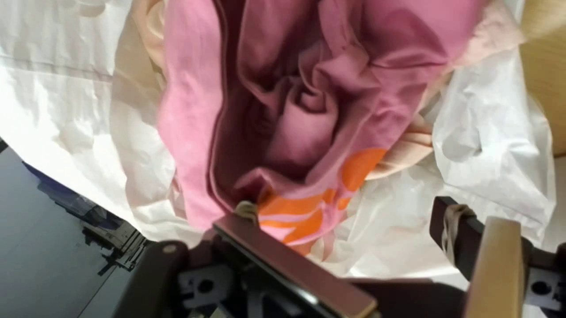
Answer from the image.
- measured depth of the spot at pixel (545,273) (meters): 0.11
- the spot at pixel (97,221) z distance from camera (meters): 3.98
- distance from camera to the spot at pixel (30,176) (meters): 3.45
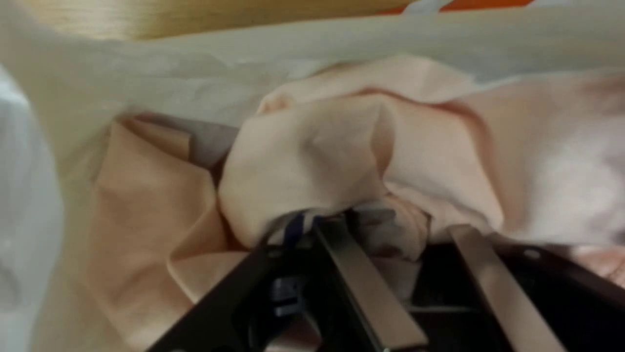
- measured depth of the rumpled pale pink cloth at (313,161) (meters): 0.13
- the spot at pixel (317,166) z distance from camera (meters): 0.13
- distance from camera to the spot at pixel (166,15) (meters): 0.15
